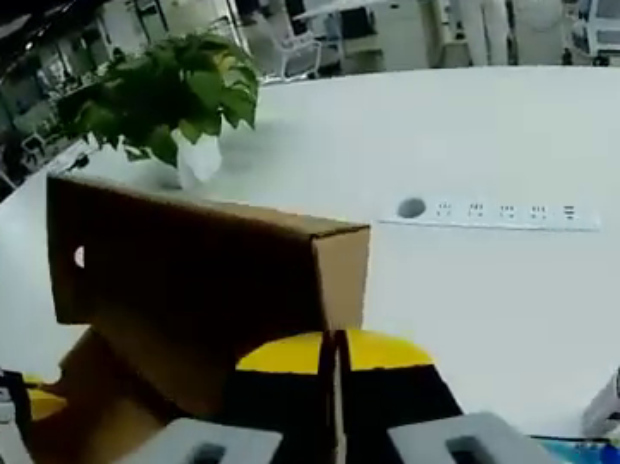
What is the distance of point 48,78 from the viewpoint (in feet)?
14.06

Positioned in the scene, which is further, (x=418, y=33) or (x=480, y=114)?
(x=418, y=33)

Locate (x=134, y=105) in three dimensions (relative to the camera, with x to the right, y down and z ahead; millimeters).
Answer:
(-300, -201, 534)

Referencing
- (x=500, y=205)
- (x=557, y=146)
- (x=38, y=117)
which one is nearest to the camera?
(x=500, y=205)

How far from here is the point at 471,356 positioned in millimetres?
289

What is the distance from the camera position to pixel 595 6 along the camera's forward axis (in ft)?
4.20

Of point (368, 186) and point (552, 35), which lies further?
point (552, 35)

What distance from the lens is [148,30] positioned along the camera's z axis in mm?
4976

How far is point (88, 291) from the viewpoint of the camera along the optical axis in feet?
0.94

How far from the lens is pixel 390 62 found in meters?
2.81

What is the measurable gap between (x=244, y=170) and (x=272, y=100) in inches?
15.60

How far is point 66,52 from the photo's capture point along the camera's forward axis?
4.36m

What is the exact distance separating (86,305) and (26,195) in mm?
1234

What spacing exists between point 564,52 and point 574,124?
2.32 m

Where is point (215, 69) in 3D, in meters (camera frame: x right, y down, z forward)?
(-0.173, -0.283, 0.582)

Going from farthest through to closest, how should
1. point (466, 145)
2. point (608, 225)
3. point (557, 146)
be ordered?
point (466, 145), point (557, 146), point (608, 225)

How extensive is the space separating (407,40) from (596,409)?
9.935 feet

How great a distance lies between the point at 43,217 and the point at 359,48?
402.2 centimetres

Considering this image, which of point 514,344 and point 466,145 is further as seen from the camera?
point 466,145

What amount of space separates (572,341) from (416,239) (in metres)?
0.22

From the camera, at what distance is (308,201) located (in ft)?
1.80

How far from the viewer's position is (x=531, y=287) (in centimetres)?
31.5

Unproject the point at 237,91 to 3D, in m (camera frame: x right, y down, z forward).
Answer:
(-0.133, -0.248, 0.608)
